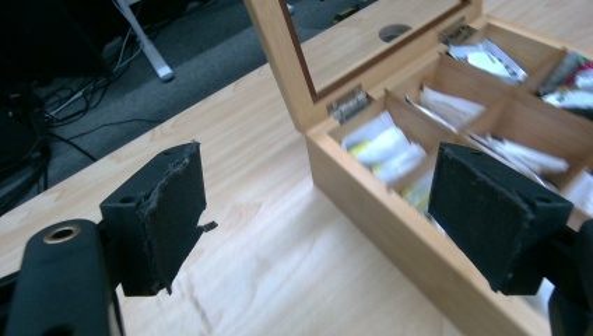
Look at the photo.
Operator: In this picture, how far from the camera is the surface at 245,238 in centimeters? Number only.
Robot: 27.7
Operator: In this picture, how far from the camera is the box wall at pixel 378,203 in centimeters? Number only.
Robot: 20.5
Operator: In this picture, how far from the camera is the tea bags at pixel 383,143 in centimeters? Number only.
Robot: 25.6
